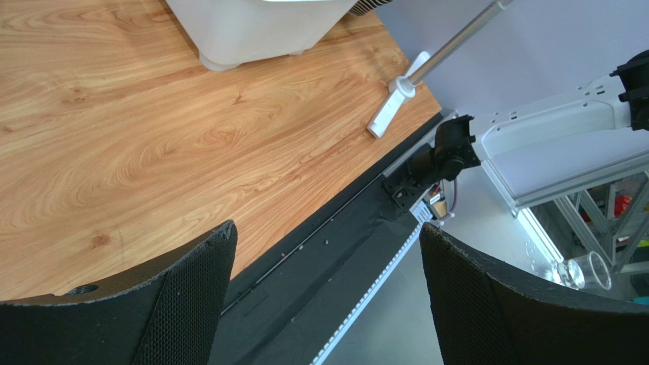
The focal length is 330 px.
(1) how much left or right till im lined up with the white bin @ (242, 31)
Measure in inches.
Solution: 4.4 in to the left
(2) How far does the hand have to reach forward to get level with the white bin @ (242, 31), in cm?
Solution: 32.8 cm
